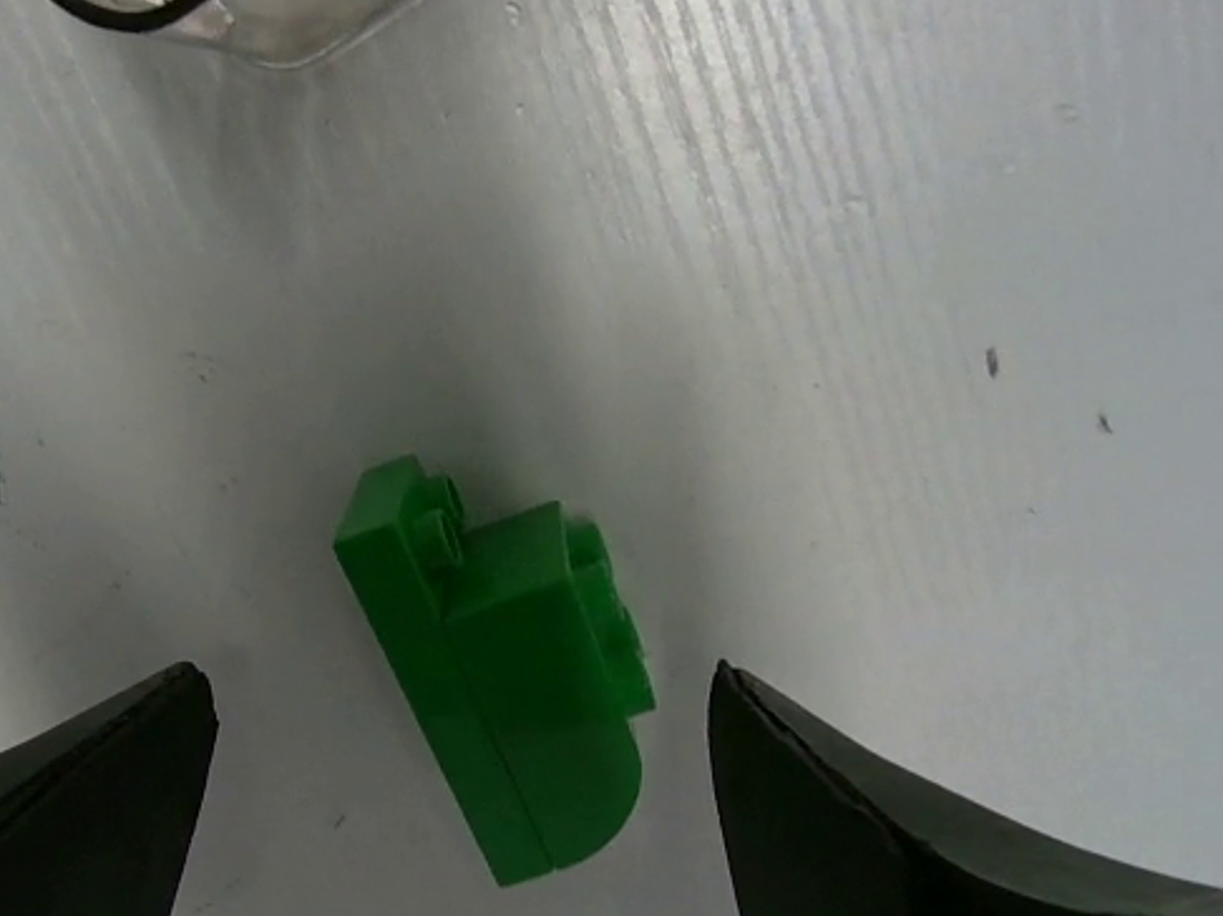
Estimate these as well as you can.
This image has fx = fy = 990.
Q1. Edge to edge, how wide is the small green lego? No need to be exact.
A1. 3 cm

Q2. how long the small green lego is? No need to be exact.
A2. 6 cm

